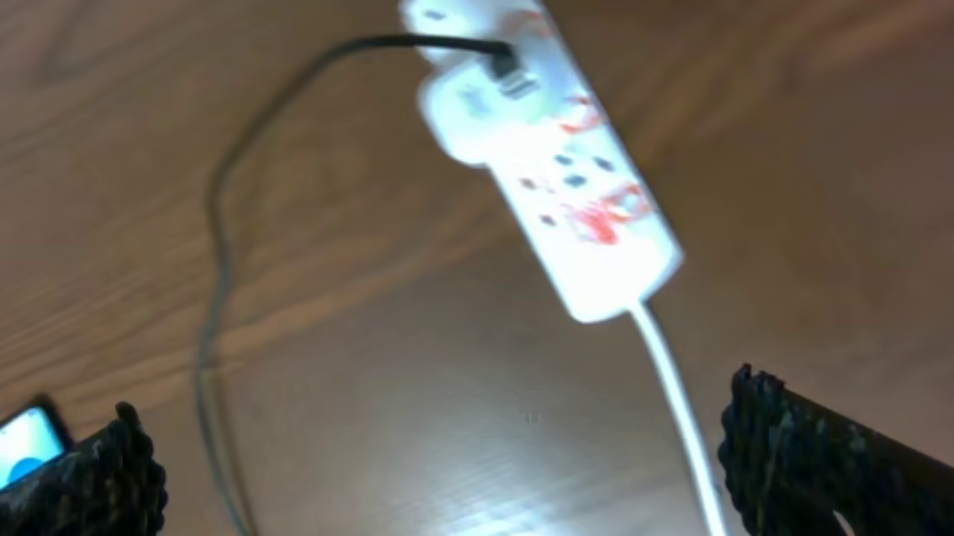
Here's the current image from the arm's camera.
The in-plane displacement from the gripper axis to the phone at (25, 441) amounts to 10.9 inches to the left and 8.6 inches down.
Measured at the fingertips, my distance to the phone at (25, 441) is 16.5 inches.
